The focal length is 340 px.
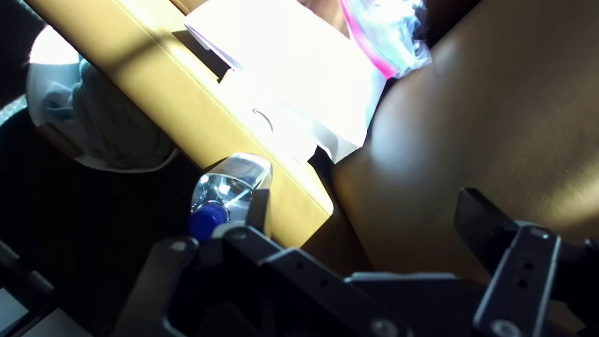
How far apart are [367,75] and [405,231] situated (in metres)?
0.292

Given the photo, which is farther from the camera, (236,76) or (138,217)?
(138,217)

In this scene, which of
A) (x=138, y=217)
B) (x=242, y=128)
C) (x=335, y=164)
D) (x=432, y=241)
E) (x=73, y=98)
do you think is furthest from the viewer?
(x=138, y=217)

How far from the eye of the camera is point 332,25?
2.032 feet

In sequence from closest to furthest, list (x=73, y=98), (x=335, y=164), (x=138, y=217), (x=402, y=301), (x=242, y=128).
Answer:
1. (x=402, y=301)
2. (x=242, y=128)
3. (x=335, y=164)
4. (x=73, y=98)
5. (x=138, y=217)

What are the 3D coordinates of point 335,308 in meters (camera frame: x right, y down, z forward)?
(0.008, 0.031, 0.075)

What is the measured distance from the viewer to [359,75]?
576mm

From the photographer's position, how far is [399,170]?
43.6 cm

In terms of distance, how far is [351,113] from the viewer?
1.794 ft

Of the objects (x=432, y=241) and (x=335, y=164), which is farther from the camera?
(x=335, y=164)

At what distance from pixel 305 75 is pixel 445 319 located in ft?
1.635

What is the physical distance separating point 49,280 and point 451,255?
1.498 meters

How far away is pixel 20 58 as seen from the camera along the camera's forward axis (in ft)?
3.745

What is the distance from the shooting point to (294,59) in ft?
1.801

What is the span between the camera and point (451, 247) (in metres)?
0.346

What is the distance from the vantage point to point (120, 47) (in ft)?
1.476

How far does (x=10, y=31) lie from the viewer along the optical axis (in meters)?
1.127

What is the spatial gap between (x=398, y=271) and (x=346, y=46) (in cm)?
40.0

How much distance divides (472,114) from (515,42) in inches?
4.30

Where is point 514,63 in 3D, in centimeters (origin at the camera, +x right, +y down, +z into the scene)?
(24.6, -12.2, 39.7)

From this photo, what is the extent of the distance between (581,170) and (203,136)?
415 millimetres

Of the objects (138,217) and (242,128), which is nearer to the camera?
(242,128)

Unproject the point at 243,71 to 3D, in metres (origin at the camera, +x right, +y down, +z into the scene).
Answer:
(-0.081, -0.138, 0.485)
